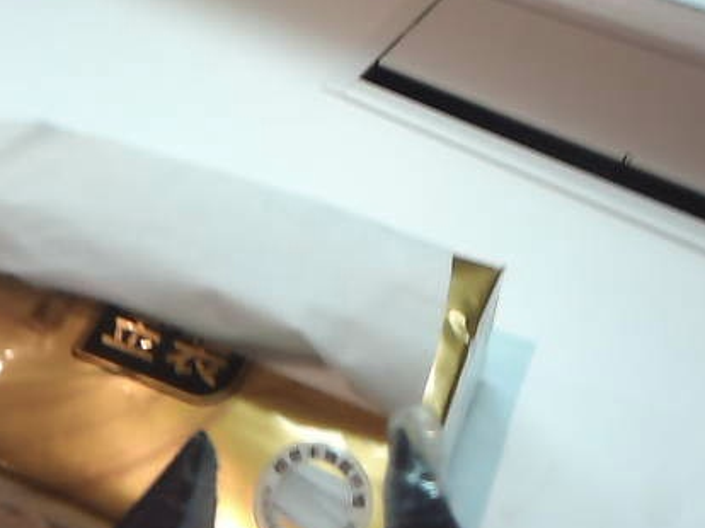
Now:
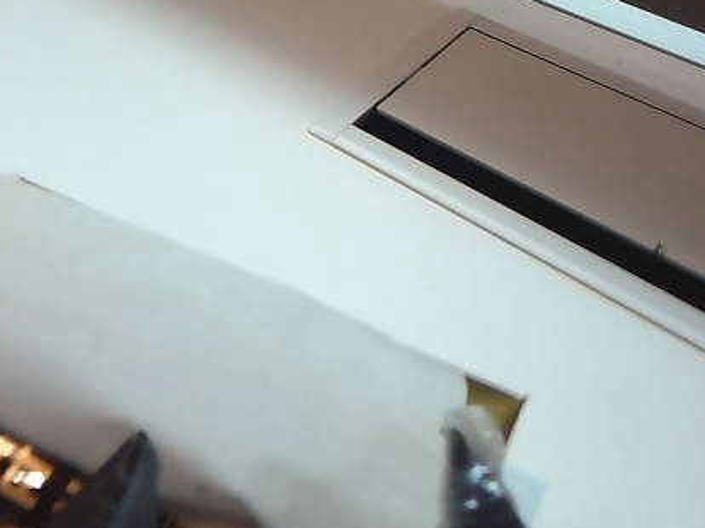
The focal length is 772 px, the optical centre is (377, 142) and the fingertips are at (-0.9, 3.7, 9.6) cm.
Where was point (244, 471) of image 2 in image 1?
[295, 313]
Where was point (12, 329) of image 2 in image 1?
[125, 238]
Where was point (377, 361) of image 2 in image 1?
[386, 244]
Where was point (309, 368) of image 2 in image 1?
[337, 249]
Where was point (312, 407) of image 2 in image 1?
[341, 272]
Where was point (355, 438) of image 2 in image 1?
[372, 290]
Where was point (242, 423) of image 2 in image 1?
[292, 284]
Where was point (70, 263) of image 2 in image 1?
[157, 193]
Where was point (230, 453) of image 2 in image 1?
[285, 303]
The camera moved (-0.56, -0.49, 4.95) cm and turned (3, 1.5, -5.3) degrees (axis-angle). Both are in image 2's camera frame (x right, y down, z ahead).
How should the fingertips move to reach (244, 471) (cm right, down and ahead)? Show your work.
Same point in image 1: (295, 313)
Lens distortion: small
Corrected for the turn = (295, 313) rotated by (-3, -1.5, 5.3) degrees = (256, 347)
Parallax in y = 347 - 471 = -124 px
Pixels from centre = 347 - 142 = 205 px
Depth = (focal length * move down - pixels from centre * move ahead) / parallax = (772 * (-0.49) - 205 * 4.95) / (-124) = (-378.28 - 1014.75) / (-124) = -1393.03 / (-124) = 11.2 cm
Right of the camera = (x - centre x) * depth / focal length = (244 - 377) * 11.2 / 772 = -1.9 cm
Down from the camera = (y - centre y) * depth / focal length = (471 - 142) * 11.2 / 772 = 4.8 cm
From the fingertips = (right, down, depth) - fingertips = (-1.9, 4.8, 11.2) - (-0.9, 3.7, 9.6) = (-1.0, 1.1, 1.6) cm
Is that point where the fingertips would close? maybe
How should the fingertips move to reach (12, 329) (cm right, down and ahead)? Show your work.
Same point in image 1: (125, 238)
Lens distortion: small
Corrected for the turn = (125, 238) rotated by (-3, -1.5, 5.3) degrees = (91, 255)
Parallax in x = 91 - 12 = 79 px
Pixels from centre = 91 - 377 = -286 px
Depth = (focal length * move right - pixels from centre * move ahead) / parallax = (772 * (-0.56) - (-286) * 4.95) / 79 = (-432.32 - (-1415.7)) / 79 = 983.38 / 79 = 12.4 cm
Right of the camera = (x - centre x) * depth / focal length = (12 - 377) * 12.4 / 772 = -5.9 cm
Down from the camera = (y - centre y) * depth / focal length = (329 - 142) * 12.4 / 772 = 3.0 cm
From the fingertips = (right, down, depth) - fingertips = (-5.9, 3.0, 12.4) - (-0.9, 3.7, 9.6) = (-5.0, -0.7, 2.8) cm
Is that point where the fingertips would close? no
